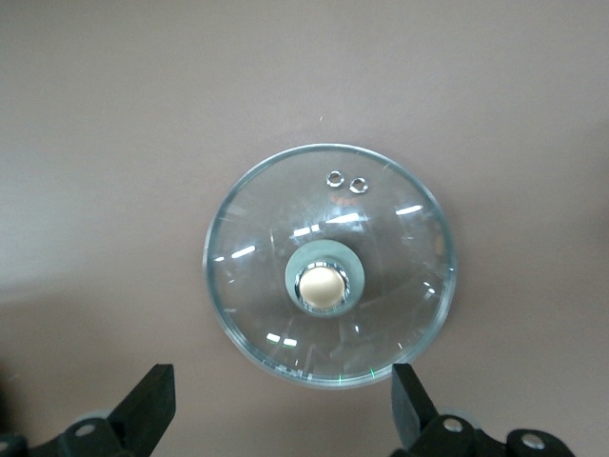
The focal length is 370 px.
1. how much sideways and how much vertical for the gripper to target the domed lid
(a) right: 29 mm, down: 26 mm
(b) left: 29 mm, up: 26 mm
(c) left: 29 mm, down: 26 mm
(d) right: 29 mm, up: 26 mm
d
